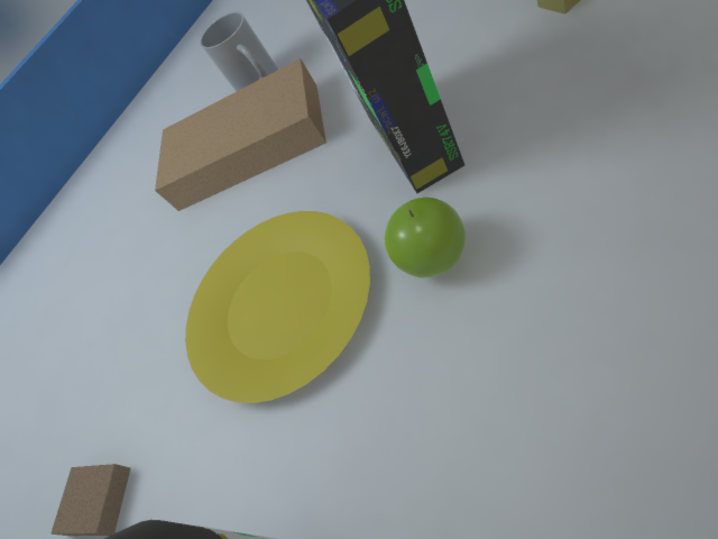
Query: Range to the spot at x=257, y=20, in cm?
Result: 94.7 centimeters.
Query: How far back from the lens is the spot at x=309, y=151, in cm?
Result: 68.7 centimeters.
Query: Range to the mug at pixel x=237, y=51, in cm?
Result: 74.0 centimeters.
